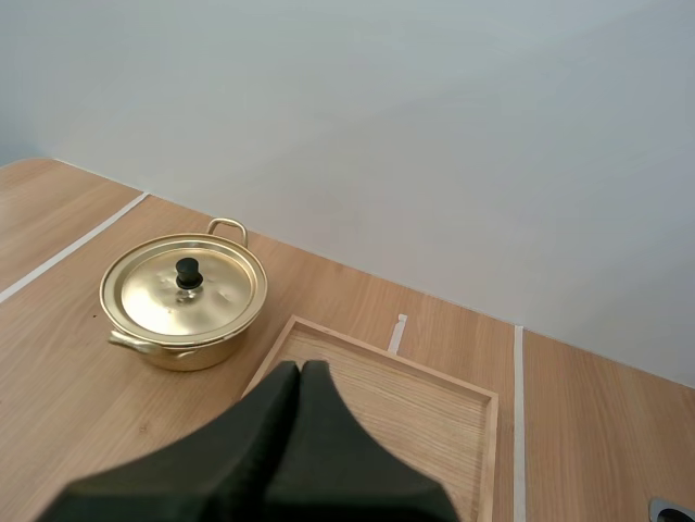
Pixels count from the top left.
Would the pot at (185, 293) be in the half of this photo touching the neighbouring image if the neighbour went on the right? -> No.
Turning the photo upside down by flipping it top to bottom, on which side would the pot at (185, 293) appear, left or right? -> Left.
